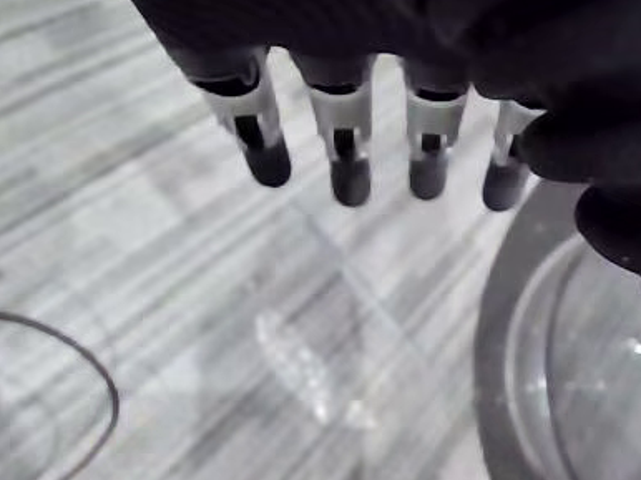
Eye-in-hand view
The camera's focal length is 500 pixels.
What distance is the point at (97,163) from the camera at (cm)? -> Roughly 64.8 cm.
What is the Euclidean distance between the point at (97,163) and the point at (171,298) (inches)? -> Roughly 7.1 in.
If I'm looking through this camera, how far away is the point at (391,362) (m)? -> Roughly 0.712 m.
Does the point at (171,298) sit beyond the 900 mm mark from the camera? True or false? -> False.
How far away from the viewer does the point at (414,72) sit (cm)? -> Roughly 12.3 cm.
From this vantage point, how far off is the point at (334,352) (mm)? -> Roughly 685 mm.
